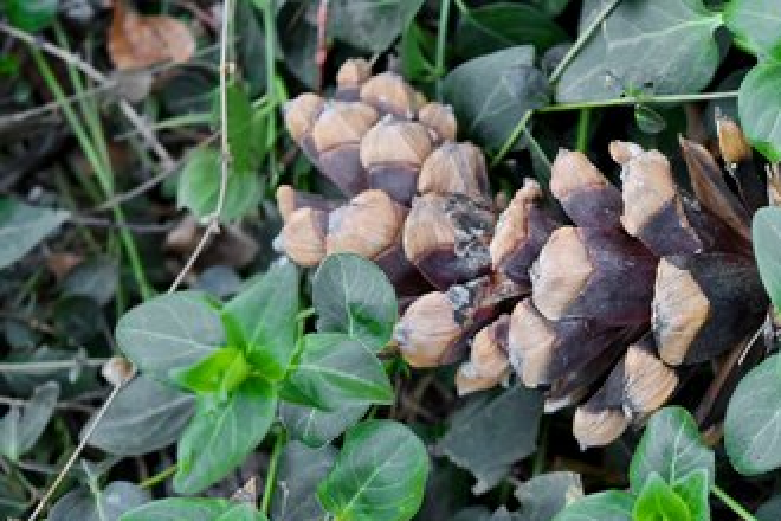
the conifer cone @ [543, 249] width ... 58 millimeters
